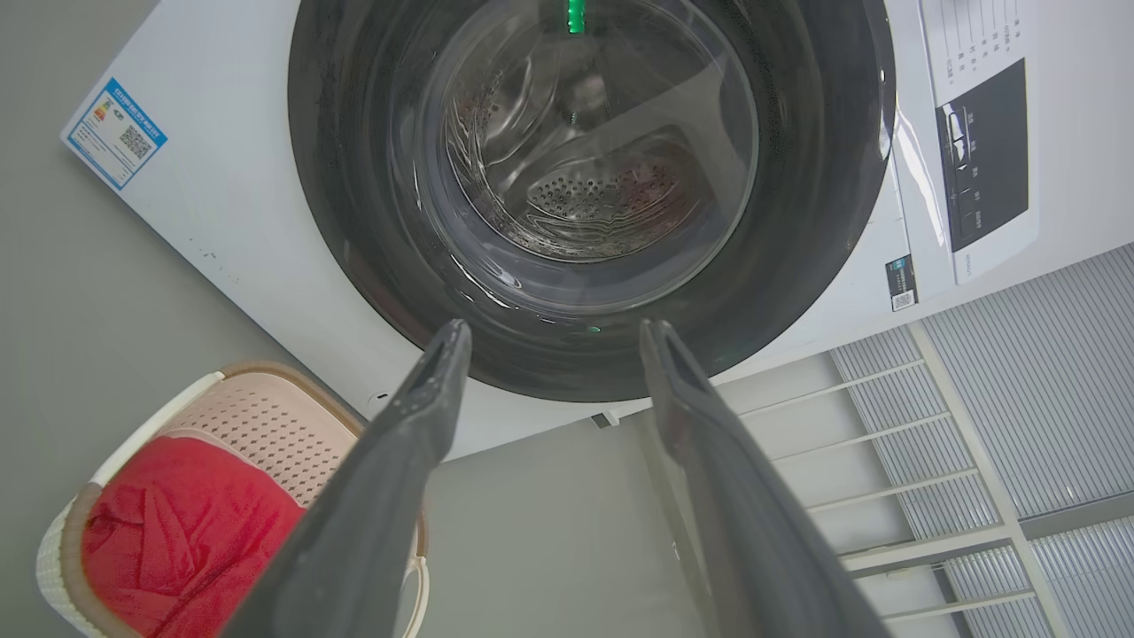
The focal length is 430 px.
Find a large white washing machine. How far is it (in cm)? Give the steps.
Pixel: (553, 169)
Endpoints: (153, 227), (1039, 227)
Size in pixels = 1039 − 153 = 886 px
Real size ≈ 100.3 cm
Distance = focal length × real size ÷ size in pixels = 430 × 100.3 ÷ 886 = 48.7 cm
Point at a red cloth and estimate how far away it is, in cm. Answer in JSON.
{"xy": [195, 517], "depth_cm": 40.1}
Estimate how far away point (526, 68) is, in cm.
41.1
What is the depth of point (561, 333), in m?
0.48
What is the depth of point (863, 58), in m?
0.31
